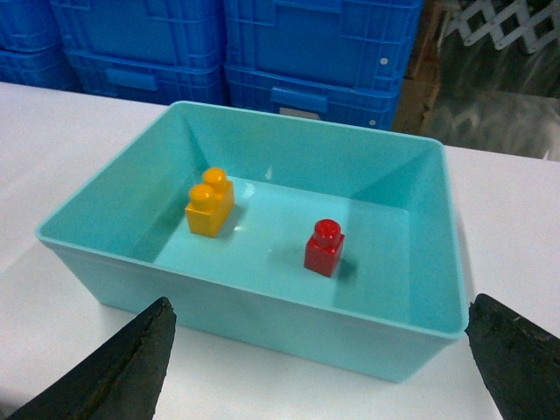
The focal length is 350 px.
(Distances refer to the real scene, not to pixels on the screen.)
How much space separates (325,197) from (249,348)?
0.219 metres

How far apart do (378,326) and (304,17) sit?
0.494m

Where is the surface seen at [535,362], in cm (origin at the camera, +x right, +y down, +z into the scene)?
(5.5, 3.1, 7.6)

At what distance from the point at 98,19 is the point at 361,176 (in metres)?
0.544

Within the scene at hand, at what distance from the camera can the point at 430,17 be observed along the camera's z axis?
851 mm

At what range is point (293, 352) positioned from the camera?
0.291m

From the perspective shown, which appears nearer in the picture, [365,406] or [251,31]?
[365,406]

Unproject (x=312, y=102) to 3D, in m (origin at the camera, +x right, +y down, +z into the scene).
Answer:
(0.049, -0.202, 0.613)

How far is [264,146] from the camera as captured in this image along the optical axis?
0.431 metres

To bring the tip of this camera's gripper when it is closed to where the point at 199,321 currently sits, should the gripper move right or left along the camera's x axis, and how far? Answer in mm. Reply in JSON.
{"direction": "left", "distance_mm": 81}

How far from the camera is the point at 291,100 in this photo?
0.625 m

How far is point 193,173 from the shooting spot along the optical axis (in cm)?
46.7

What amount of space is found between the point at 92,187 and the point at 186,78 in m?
0.399

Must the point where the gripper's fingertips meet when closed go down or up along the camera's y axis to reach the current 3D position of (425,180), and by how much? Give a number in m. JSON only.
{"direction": "up", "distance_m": 0.065}

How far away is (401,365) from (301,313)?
94 millimetres

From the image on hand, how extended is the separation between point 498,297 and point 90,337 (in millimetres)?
393

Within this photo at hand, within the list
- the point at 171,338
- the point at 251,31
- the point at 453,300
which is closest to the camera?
the point at 171,338

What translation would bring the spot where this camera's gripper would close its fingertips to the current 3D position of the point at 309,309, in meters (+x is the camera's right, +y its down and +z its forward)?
(0.007, 0.035, 0.124)

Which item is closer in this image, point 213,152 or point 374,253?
point 374,253

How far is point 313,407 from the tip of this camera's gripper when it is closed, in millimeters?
216

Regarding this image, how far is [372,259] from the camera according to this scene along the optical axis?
1.251 ft

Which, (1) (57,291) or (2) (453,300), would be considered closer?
(2) (453,300)

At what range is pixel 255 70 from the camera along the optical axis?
627 mm

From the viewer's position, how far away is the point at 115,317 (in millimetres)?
326

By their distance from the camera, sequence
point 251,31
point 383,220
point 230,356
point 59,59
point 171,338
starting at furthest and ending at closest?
point 59,59
point 251,31
point 383,220
point 230,356
point 171,338

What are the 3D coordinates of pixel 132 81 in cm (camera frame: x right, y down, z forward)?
(-28.5, -25.7, 65.7)

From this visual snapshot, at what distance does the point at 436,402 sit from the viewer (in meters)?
0.282
